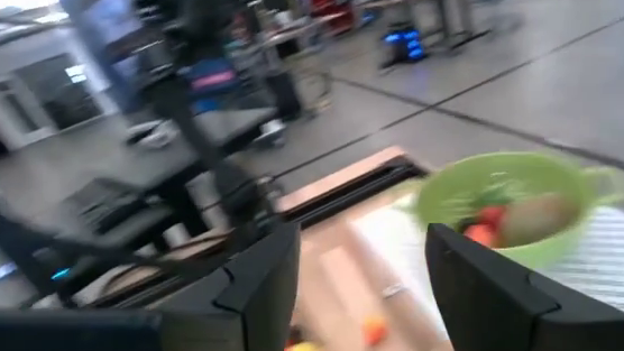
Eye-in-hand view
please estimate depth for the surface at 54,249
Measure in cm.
66cm.

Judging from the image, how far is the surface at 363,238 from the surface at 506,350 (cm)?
62cm.

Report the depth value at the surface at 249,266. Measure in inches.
3in.

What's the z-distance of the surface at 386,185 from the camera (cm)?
78cm.

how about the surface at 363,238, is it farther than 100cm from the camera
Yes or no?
No.

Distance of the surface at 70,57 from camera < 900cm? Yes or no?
Yes.

